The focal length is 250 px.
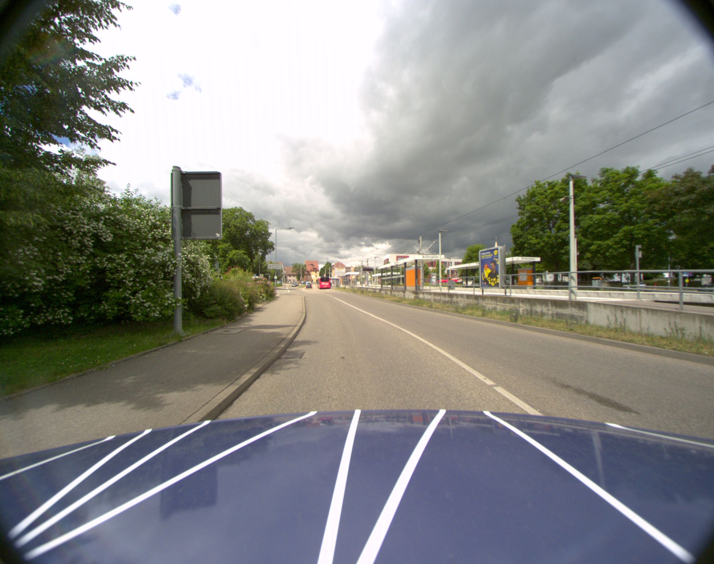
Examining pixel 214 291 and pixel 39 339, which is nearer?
pixel 39 339

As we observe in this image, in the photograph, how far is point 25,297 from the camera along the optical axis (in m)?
5.07

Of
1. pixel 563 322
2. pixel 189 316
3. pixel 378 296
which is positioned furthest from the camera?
pixel 378 296

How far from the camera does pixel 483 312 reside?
1139 centimetres

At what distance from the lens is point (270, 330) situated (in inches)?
340

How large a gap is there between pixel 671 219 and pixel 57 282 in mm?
35495

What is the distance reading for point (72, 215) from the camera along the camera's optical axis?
19.3 ft

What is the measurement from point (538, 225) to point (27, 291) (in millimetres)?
35508

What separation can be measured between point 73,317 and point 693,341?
14911mm

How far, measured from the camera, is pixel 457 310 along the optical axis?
1141 centimetres

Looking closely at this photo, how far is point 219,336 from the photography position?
7568 mm

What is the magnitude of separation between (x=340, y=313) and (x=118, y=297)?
30.3 feet

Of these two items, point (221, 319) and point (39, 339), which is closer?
point (39, 339)

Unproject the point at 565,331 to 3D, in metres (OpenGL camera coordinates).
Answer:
(5.84, -1.32, -7.05)

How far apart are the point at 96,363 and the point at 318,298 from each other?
21273 mm

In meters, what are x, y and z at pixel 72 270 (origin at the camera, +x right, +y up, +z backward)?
(-6.43, 0.33, -5.63)

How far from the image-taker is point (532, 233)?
93.5 ft

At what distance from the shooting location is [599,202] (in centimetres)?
2261

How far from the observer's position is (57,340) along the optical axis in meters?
6.44

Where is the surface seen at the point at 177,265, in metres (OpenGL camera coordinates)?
(-4.97, 0.52, -6.89)

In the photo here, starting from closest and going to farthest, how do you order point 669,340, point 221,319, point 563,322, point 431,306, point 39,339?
point 669,340
point 39,339
point 563,322
point 221,319
point 431,306

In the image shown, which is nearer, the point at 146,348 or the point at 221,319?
the point at 146,348

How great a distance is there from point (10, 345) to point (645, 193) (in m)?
32.8
